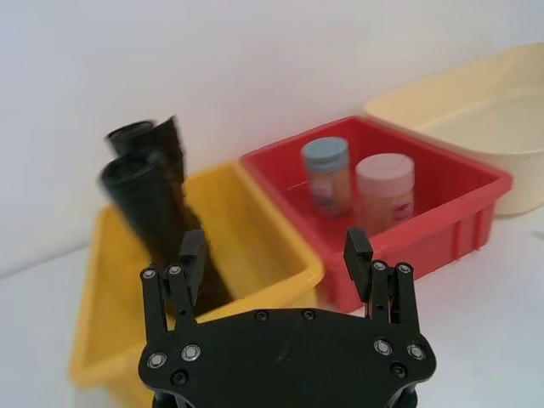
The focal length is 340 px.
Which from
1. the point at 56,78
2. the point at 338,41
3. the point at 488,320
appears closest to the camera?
the point at 488,320

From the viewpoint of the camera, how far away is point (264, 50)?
43.1 centimetres

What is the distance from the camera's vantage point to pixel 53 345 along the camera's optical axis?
34.9 centimetres

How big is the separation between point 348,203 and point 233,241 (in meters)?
0.15

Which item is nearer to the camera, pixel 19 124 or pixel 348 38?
pixel 19 124

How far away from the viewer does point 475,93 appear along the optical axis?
0.58 meters

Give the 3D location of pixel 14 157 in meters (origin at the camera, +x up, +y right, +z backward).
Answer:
(0.056, -0.297, -0.384)

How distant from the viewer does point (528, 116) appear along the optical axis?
0.53 metres

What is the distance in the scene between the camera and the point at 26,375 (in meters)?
0.33

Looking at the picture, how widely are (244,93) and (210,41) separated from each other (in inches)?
2.98

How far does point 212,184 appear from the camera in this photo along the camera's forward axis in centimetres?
43.3

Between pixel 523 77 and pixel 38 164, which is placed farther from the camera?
pixel 523 77

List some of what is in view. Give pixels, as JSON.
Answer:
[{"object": "rolls", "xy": [153, 207]}]

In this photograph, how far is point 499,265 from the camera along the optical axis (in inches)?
12.59

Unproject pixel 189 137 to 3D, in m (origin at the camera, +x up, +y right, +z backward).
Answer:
(0.092, -0.109, -0.450)

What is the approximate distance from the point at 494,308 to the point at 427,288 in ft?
0.17

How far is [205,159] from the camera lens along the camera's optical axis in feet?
1.55

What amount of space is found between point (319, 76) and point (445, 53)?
0.27 metres
